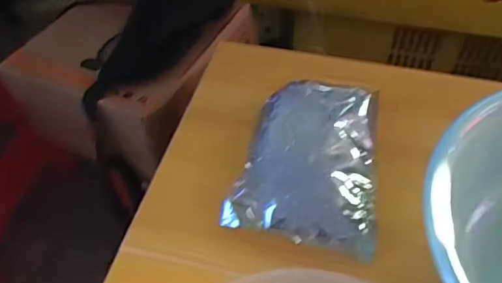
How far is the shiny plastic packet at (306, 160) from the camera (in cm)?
45.4
